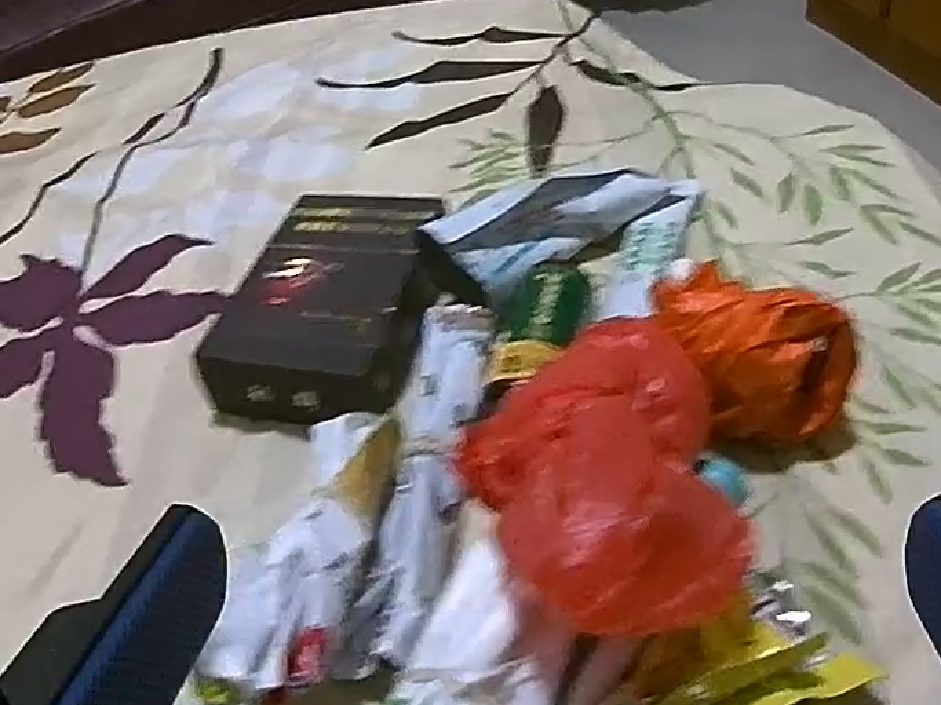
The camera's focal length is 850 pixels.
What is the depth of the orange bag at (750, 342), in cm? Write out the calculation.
Physical size: about 3.9 cm
Opposite edges: (723, 435), (766, 290)
Size in the image = sqrt((766 - 723)^2 + (435 - 290)^2) = 151 px
Depth = focal length * physical size / size in the image = 850 * 3.9 / 151 = 22.0 cm
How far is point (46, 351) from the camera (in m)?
0.257
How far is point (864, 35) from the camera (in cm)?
175.7
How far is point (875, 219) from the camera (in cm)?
29.1
